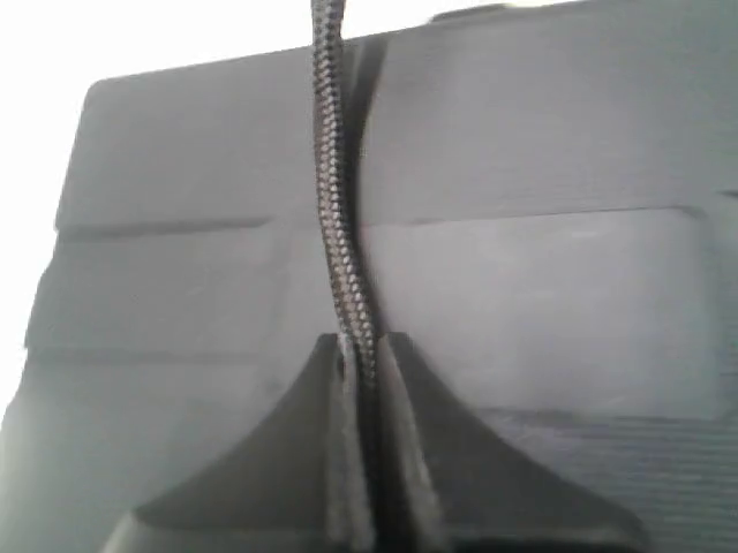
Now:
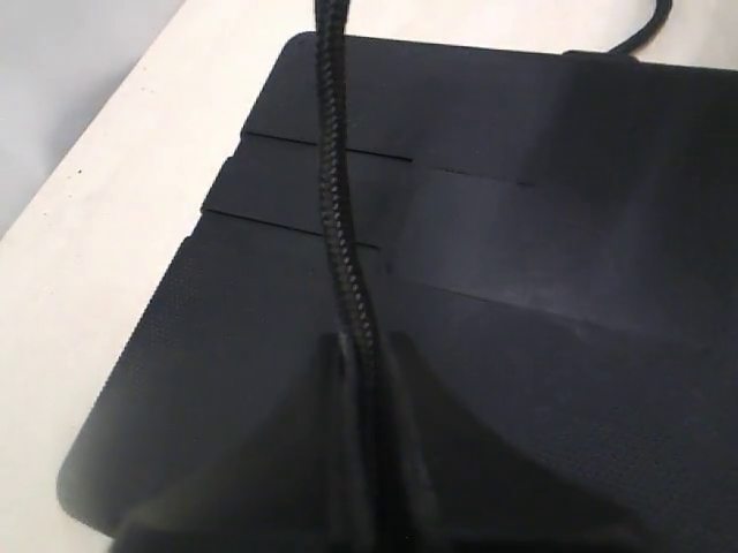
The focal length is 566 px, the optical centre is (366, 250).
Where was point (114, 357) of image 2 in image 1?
out of view
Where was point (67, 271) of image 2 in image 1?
out of view
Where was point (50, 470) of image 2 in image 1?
out of view
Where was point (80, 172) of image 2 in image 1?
out of view
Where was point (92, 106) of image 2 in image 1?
out of view
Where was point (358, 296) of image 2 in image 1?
moved
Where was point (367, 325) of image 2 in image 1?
on the gripper
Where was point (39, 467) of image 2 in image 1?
out of view
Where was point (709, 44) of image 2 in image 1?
out of view
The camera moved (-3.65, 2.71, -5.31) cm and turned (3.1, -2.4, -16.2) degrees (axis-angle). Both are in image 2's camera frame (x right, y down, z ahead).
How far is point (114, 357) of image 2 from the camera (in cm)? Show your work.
Match in image 1: out of view, so can't triangulate
Depth ≈ 27.3 cm
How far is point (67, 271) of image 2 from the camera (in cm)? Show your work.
Match in image 1: out of view, so can't triangulate
Depth ≈ 30.5 cm
